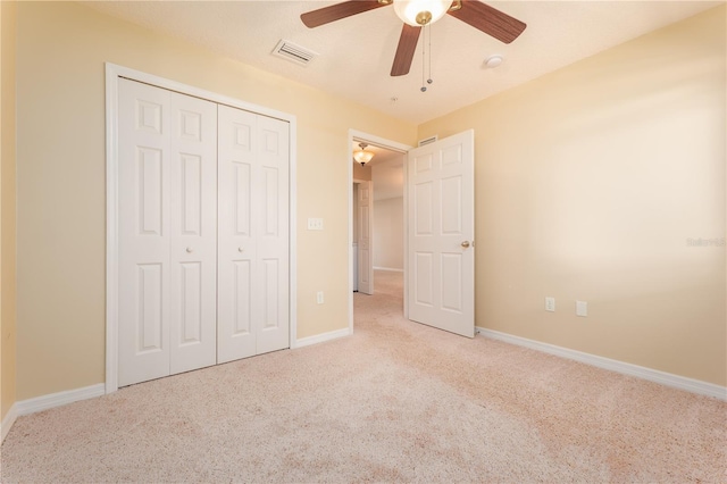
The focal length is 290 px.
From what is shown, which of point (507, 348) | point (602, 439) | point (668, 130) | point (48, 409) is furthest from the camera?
point (507, 348)

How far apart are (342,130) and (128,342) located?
2514 millimetres

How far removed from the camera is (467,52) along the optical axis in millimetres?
2273

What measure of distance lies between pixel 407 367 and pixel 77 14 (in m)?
3.22

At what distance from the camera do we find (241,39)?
213 cm

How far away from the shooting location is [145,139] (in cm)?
201

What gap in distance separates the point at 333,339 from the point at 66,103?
2608mm

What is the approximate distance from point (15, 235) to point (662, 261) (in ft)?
13.3

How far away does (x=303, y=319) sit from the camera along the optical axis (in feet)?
9.04

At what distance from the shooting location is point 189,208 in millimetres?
2178

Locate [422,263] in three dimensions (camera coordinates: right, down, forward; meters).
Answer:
(0.70, 0.25, 3.47)

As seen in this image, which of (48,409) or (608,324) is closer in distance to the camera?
(48,409)

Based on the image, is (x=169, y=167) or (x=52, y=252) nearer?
(x=52, y=252)

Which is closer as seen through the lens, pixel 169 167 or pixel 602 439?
pixel 602 439

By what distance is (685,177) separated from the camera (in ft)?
6.37

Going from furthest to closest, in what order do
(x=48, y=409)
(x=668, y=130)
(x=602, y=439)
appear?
(x=668, y=130)
(x=48, y=409)
(x=602, y=439)

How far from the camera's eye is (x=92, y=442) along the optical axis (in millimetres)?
1406

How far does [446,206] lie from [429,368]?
66.7 inches

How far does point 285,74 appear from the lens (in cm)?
259

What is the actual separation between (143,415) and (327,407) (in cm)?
102

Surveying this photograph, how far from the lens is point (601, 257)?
2.29 metres

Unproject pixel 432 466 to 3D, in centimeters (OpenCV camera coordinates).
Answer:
(30, 97, 125)

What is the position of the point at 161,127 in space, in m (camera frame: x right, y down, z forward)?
(-1.43, -0.81, 2.07)
